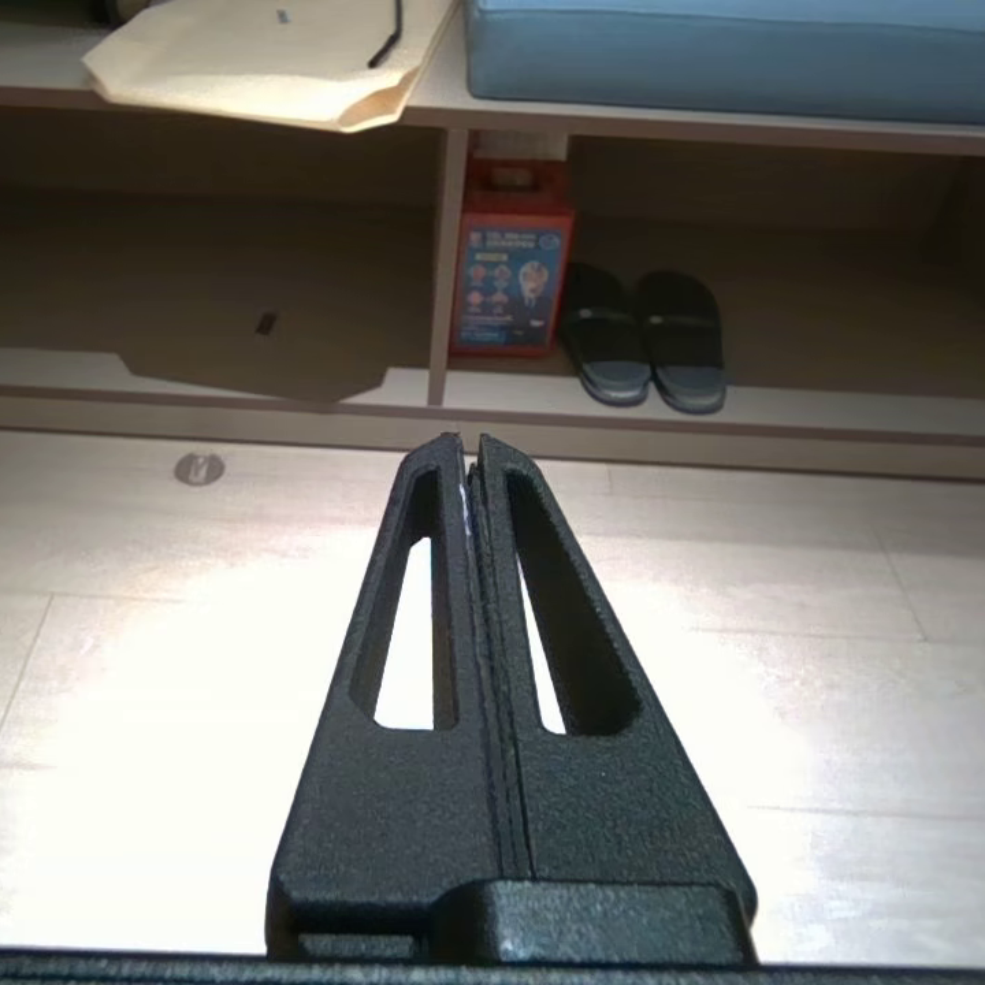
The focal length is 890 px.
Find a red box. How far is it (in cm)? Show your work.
Location: (516, 227)
Endpoints: (501, 354), (524, 161)
Size in the image = sqrt((524 - 501)^2 + (354 - 161)^2) = 194 px
Real size ≈ 22.9 cm
Depth = focal length * real size / size in the image = 890 * 22.9 / 194 = 105.1 cm
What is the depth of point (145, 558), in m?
0.970
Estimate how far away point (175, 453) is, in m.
1.086
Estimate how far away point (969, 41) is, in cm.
77.7
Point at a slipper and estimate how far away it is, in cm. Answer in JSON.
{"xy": [675, 303], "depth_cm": 116.6}
